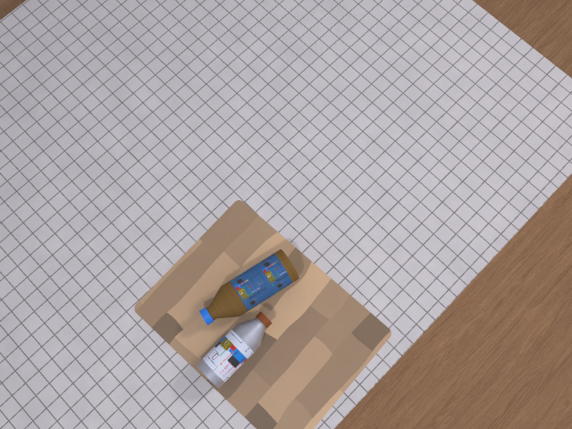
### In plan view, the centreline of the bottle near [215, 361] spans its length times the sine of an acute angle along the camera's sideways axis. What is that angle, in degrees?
47

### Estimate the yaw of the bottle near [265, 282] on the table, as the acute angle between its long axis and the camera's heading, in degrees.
59

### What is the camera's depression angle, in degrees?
73

